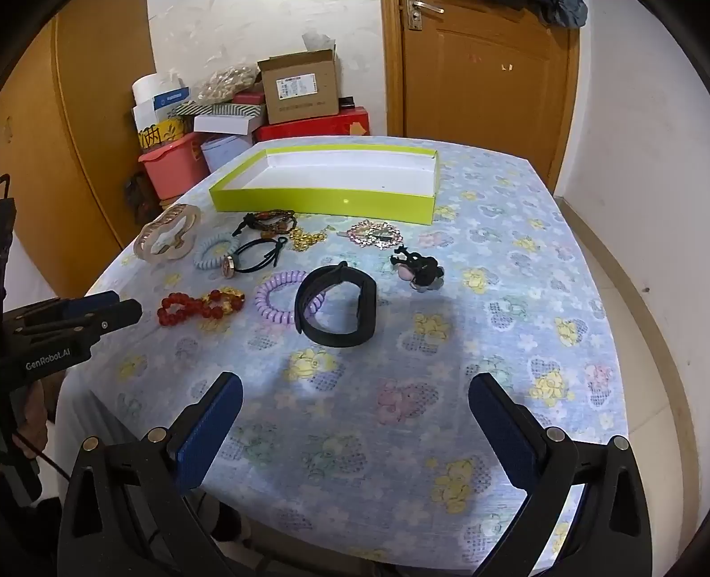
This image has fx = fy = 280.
### How much distance separates the camera from the surface at (251, 459)?
12.5 centimetres.

### How much distance separates the camera from the surface at (324, 497)?
11.1 centimetres.

### How much distance separates the camera from the surface at (411, 335)?
18.0 centimetres.

### How much distance separates the camera from the surface at (509, 324)?
17.8 centimetres.

### How much distance separates the camera from the surface at (333, 211)?
28.5 centimetres.

### How much distance separates the camera from the surface at (401, 523)?
9.9 centimetres.

